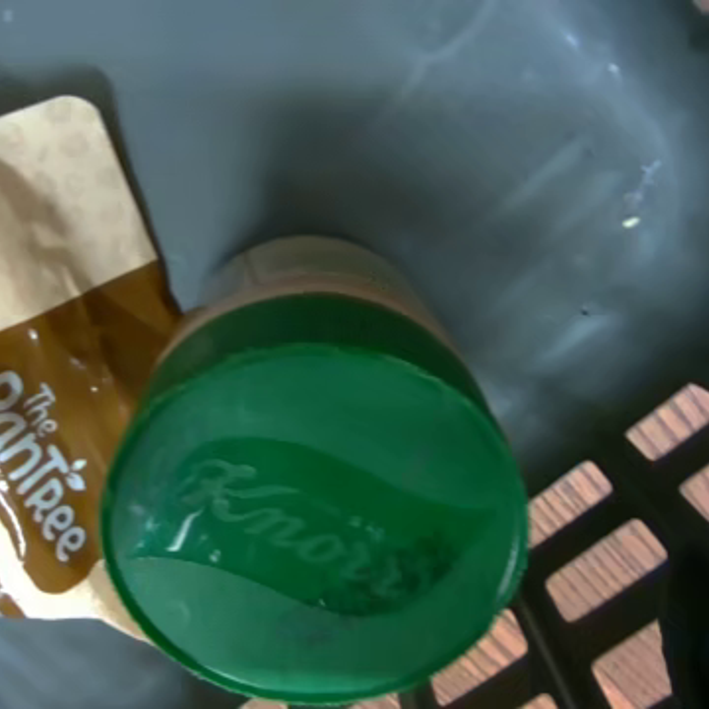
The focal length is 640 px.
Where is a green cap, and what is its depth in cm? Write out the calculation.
Location: (312, 518)
Edge pixels: (105, 499), (524, 499)
Size in pixels = 524 - 105 = 419 px
Actual size ≈ 6.2 cm
Distance from the camera = focal length · actual size / size in pixels = 640 · 6.2 / 419 = 9.5 cm
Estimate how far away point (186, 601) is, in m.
0.101
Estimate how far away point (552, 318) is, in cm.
17.0
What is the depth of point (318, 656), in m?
0.103
